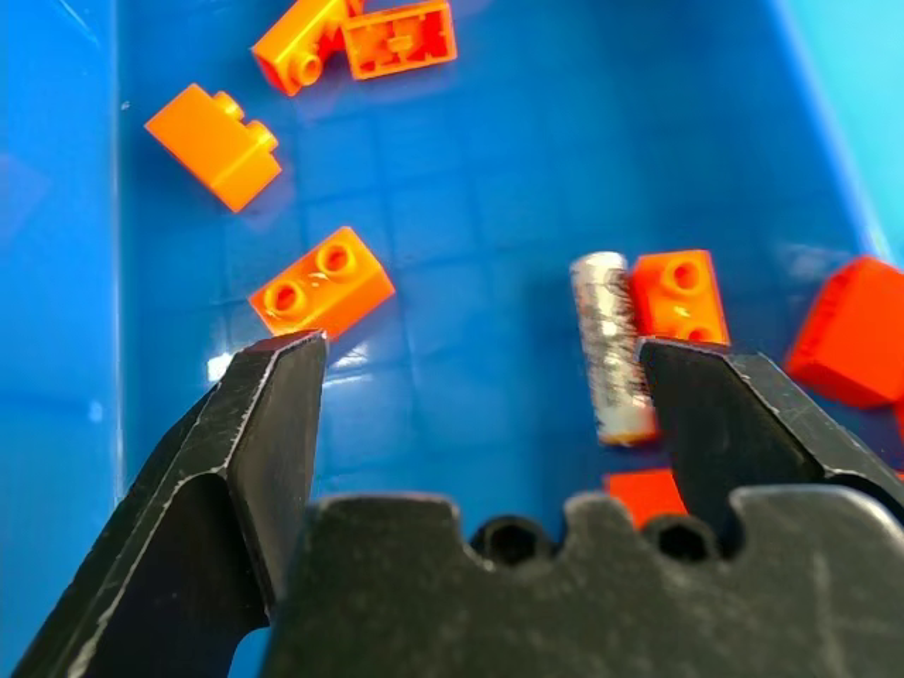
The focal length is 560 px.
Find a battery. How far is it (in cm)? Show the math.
Location: (623, 406)
Edges: (595, 254), (629, 446)
Span in the image = √((629 - 595)² + (446 - 254)²) = 195 px
Actual span ≈ 4.7 cm
Distance from the camera = focal length · actual span / span in the image = 560 · 4.7 / 195 = 13.5 cm
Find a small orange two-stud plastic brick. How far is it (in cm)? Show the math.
Location: (336, 283)
Edges: (273, 332), (373, 256)
Span in the image = √((373 - 273)² + (332 - 256)²) = 126 px
Actual span ≈ 3.0 cm
Distance from the camera = focal length · actual span / span in the image = 560 · 3.0 / 126 = 13.3 cm
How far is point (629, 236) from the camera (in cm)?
15.1
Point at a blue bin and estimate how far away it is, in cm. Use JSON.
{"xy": [732, 127], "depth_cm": 15.5}
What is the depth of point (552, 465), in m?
0.134
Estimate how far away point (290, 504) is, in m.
0.075
